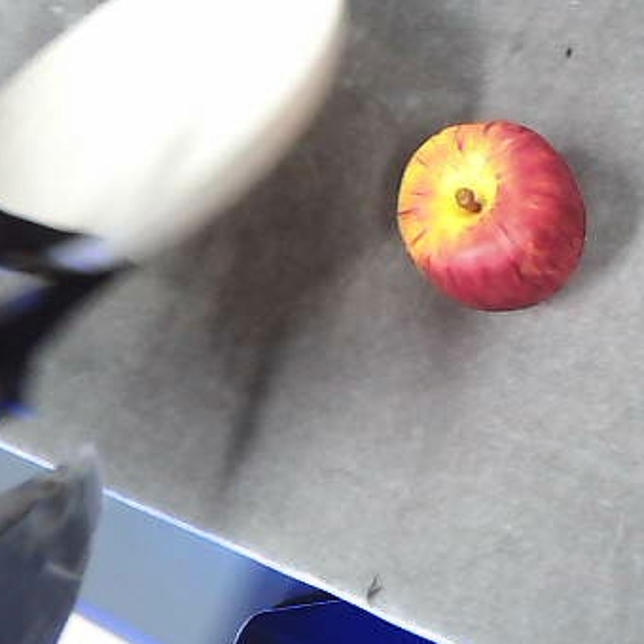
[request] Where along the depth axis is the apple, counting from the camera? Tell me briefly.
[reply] Estimated at 30.1 centimeters.
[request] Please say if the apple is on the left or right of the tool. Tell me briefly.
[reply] Looks like right.
